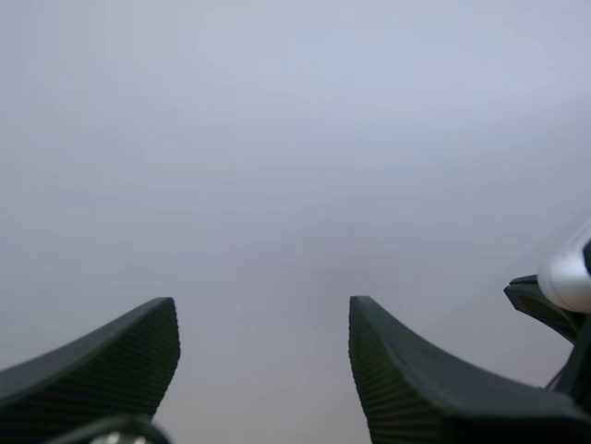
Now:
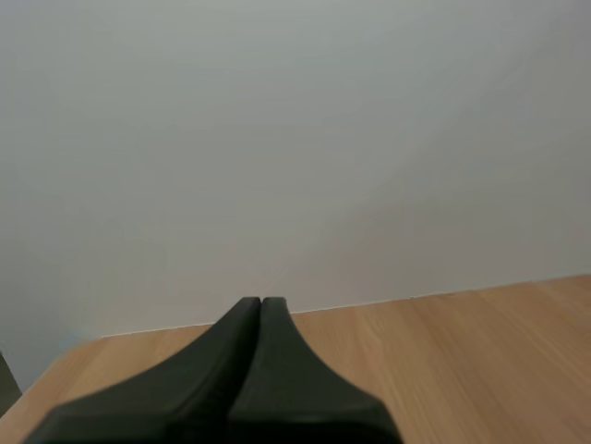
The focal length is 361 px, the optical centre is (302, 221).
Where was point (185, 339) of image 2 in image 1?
out of view
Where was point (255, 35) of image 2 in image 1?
[254, 270]
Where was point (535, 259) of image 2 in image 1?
out of view
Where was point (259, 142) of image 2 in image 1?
[248, 352]
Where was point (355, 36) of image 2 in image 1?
[337, 276]
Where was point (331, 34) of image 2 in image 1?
[318, 274]
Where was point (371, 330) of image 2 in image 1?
out of view
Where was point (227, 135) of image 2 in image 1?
[220, 344]
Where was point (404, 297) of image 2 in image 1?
out of view
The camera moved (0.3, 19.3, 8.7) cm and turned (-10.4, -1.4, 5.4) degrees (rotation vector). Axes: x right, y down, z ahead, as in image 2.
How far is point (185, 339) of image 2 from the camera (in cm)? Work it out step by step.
In image 1: out of view, so can't triangulate
Depth ≈ 49.9 cm
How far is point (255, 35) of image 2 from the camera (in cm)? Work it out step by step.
In image 1: (254, 270)
Lens distortion: small
Corrected for the turn = (254, 270) rotated by (10.4, 1.4, -5.4) degrees = (265, 208)
Parallax in y = 208 − 35 = 173 px
Pixels from centre = 208 − 221 = -13 px
Depth = (focal length × move down − pixels from centre × move ahead) / parallax = (361 × 19.3 − (-13) × 8.7) / 173 = (6967.3 − (-113.1)) / 173 = 7080.4 / 173 = 40.9 cm
